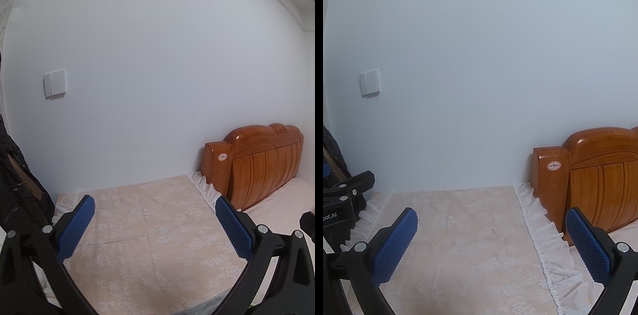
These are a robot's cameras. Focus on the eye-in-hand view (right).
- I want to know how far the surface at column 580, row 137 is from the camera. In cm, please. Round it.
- 64 centimeters, roughly.
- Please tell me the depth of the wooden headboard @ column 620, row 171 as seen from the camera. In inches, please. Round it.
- Its depth is about 26 inches.
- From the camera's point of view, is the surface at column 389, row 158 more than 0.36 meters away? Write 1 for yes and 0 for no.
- 1
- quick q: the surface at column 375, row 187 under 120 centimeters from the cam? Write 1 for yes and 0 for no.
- 1
